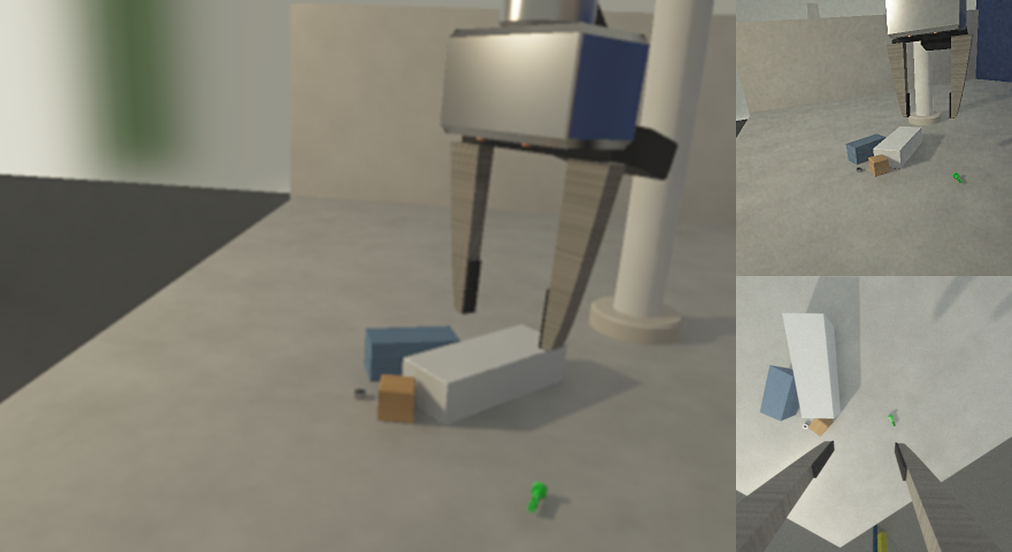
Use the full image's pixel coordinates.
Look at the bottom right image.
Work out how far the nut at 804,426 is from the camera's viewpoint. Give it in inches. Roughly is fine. 8 inches
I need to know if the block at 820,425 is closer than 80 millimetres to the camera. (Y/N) N
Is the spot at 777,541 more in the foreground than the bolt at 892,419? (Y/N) N
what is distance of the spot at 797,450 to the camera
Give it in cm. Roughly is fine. 23 centimetres
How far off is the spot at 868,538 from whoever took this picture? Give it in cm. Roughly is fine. 153 centimetres
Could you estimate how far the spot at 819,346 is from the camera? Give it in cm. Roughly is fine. 14 centimetres
